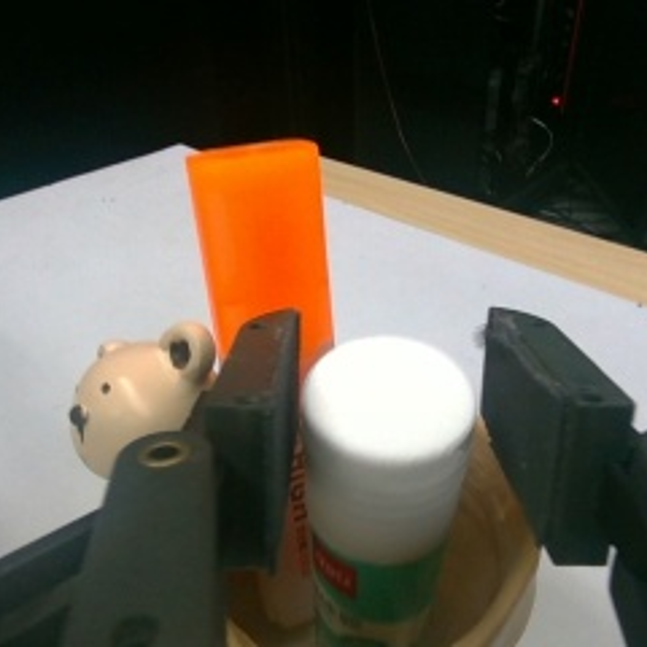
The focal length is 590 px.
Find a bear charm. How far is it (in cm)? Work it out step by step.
Pixel: (130, 392)
Endpoints: (70, 433), (213, 340)
Size in pixels = sqrt((213 - 70)**2 + (433 - 340)**2) = 171 px
True size ~ 2.8 cm
Distance = focal length * true size / size in pixels = 590 * 2.8 / 171 = 9.7 cm
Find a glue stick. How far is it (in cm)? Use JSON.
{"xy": [384, 456], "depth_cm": 7.0}
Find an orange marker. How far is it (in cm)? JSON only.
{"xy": [262, 243], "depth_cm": 10.5}
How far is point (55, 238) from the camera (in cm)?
37.1
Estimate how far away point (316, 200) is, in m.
0.11
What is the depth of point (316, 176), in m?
0.11
